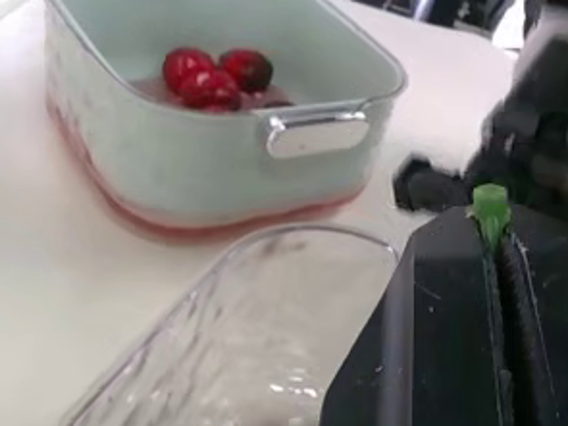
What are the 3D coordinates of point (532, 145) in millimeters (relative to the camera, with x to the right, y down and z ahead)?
(49, -13, 144)

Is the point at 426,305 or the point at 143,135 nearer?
the point at 426,305

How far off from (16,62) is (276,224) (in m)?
0.184

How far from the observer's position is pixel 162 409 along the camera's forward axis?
274mm

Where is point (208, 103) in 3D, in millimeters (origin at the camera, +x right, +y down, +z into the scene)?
(-38, -57, 402)

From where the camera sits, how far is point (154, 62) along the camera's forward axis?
43.9 centimetres

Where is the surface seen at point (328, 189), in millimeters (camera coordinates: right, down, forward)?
(22, -12, 373)

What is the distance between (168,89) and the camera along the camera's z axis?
42.4 centimetres

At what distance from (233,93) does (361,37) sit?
0.074 m

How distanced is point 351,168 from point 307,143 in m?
0.047

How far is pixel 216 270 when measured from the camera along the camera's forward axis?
0.268 metres

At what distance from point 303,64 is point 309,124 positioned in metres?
0.131

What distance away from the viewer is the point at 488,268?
0.229 ft

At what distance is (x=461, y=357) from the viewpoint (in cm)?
6.0

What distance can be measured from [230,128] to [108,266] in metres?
0.079

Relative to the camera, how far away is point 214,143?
31.6 centimetres

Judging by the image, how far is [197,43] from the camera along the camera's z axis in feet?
1.467

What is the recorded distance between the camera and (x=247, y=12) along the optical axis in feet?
1.465

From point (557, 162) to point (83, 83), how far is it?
0.798 ft
